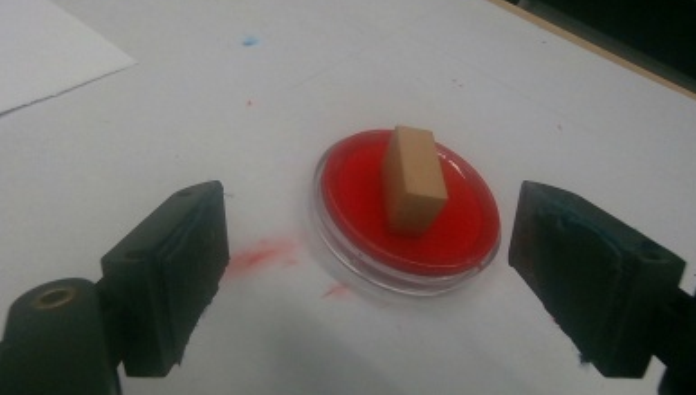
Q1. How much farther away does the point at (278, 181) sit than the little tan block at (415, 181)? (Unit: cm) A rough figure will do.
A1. 4 cm

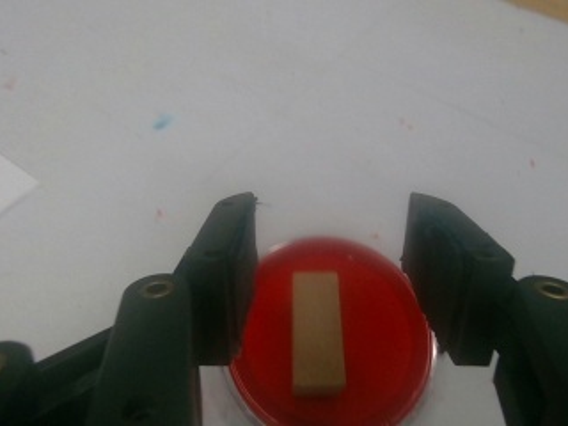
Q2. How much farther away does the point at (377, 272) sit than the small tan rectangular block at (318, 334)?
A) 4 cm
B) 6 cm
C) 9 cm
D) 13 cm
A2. A) 4 cm

